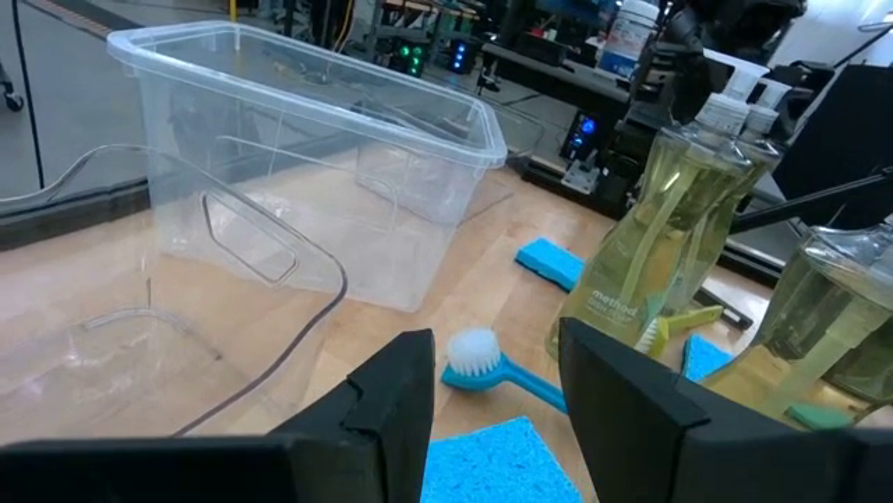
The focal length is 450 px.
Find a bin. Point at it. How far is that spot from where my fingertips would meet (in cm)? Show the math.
Where the fingertips would meet: pixel (492, 335), depth ≈ 11.0 cm
Bin: pixel (360, 148), depth ≈ 29.1 cm
Forward = object depth - fingertip depth = 29.1 - 11.0 = 18.1 cm
Right of the fingertips ≈ -6.8 cm
Down from the fingertips ≈ -8.8 cm
Distance = √(forward² + right² + down²) = √(18.1² + (-6.8)² + (-8.8)²) = 21.2 cm
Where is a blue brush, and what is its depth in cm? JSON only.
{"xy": [482, 368], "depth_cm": 29.7}
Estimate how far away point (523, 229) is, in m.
0.575
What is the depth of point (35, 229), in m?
0.311
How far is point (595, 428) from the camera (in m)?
0.085
